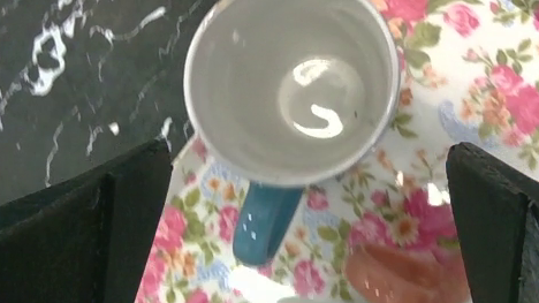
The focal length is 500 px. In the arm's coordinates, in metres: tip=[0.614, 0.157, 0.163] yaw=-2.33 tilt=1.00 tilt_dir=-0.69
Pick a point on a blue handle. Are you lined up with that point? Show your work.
Blue handle: at (271, 203)
Going straight down, the gripper lands at: (341, 153)
Offset right in the picture ≈ -0.023 m
Offset up in the picture ≈ -0.021 m
Picture right, in the arm's axes = (cos(yaw), sin(yaw)) = (cos(-2.33), sin(-2.33)) = (-0.688, -0.725)
Picture up, in the arm's axes = (-sin(yaw), cos(yaw)) = (0.725, -0.688)
Move = offset right × picture right + offset up × picture up = -0.023 × (-0.688, -0.725) + (-0.021) × (0.725, -0.688) = (0.001, 0.031) m
Target = tip + move = (0.614, 0.157) + (0.001, 0.031) = (0.615, 0.188) m
Distance to move = √(0.001² + 0.031²) = 0.031 m
Lined up (within 0.02 m)? 0.031 ≥ 0.02, so no
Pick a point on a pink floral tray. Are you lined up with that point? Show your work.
Pink floral tray: at (525, 86)
Going straight down, the gripper lands at: (341, 153)
Offset right in the picture ≈ 0.104 m
Offset up in the picture ≈ 0.035 m
Picture right, in the arm's axes = (cos(yaw), sin(yaw)) = (cos(-2.33), sin(-2.33)) = (-0.688, -0.725)
Picture up, in the arm's axes = (-sin(yaw), cos(yaw)) = (0.725, -0.688)
Move = offset right × picture right + offset up × picture up = 0.104 × (-0.688, -0.725) + 0.035 × (0.725, -0.688) = (-0.046, -0.099) m
Target = tip + move = (0.614, 0.157) + (-0.046, -0.099) = (0.568, 0.058) m
Distance to move = √((-0.046)² + (-0.099)²) = 0.109 m
Lined up (within 0.02 m)? 0.109 ≥ 0.02, so no
